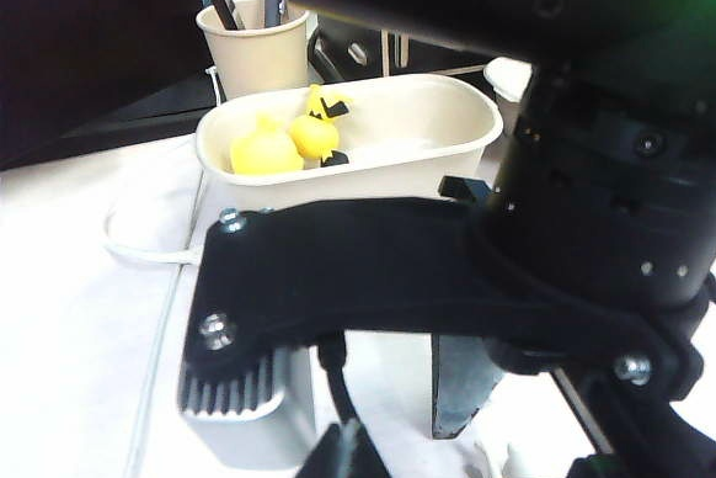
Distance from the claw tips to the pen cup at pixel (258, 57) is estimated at 31.5 cm.
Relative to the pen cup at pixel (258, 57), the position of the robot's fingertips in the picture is lower.
